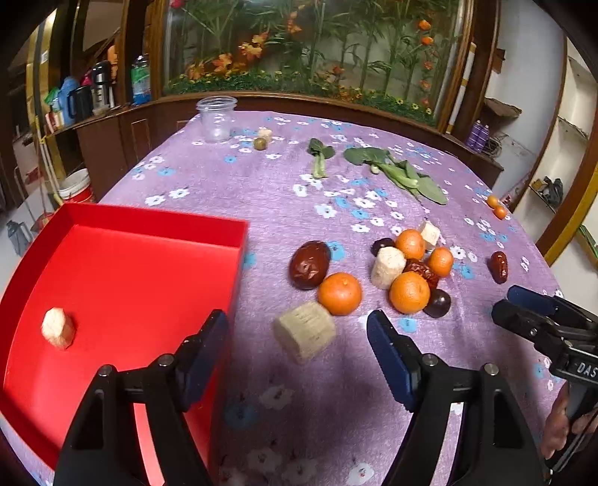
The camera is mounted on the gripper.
[INFO] the spot at (451, 228) vs the spot at (302, 441) depth delta: 19 cm
[INFO] the spot at (198, 397) depth (from camera): 7 cm
[INFO] the spot at (422, 189) or the spot at (421, 337) in front: The spot at (421, 337)
